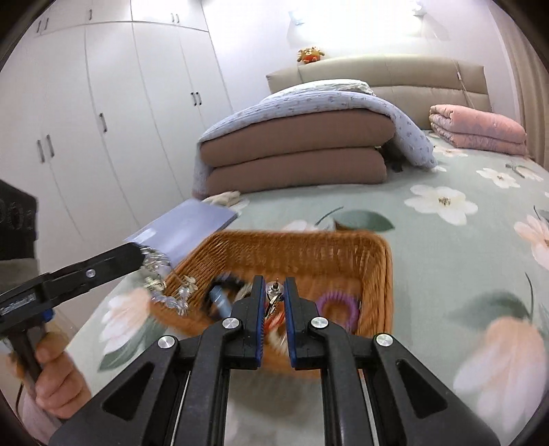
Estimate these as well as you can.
the point at <391, 99> depth from viewpoint - 1.119 metres.
the point at <426, 205> depth (from camera) - 0.380 metres.
depth at the point at <377, 129> - 0.485 metres.
